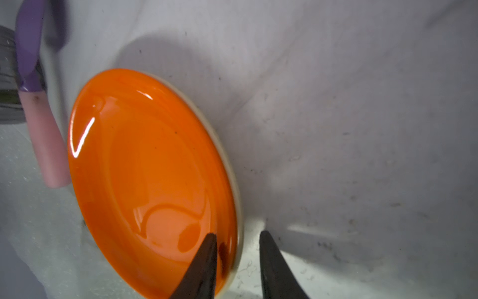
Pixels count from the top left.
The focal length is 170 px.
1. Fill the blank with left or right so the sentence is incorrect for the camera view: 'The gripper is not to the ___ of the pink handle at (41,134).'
right
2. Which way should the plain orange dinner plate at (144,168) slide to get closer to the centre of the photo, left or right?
right
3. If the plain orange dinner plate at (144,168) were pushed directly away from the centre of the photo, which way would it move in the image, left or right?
left
